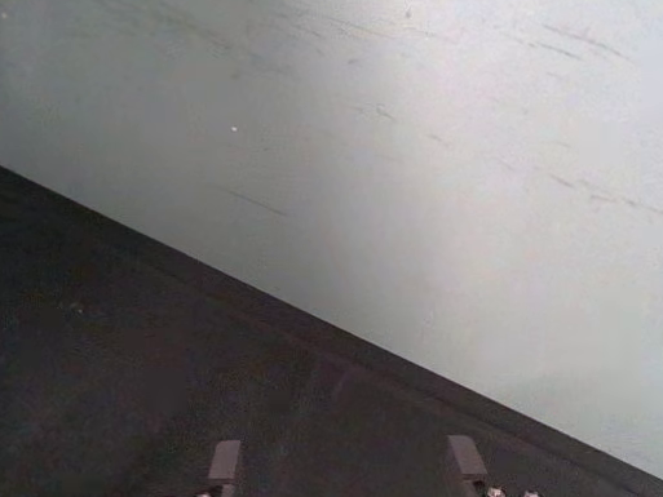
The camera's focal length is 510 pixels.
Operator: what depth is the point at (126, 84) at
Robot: Its depth is about 73.1 cm.
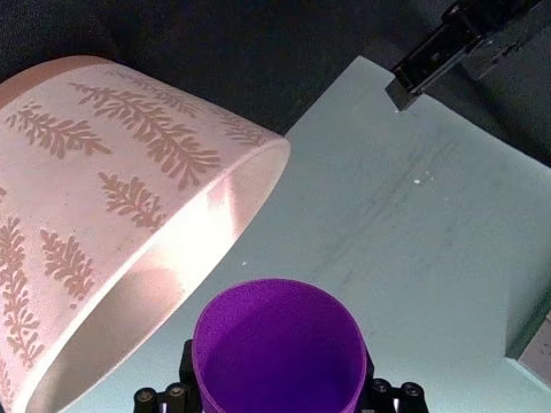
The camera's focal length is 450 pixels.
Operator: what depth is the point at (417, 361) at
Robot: Its depth is about 77.9 cm.
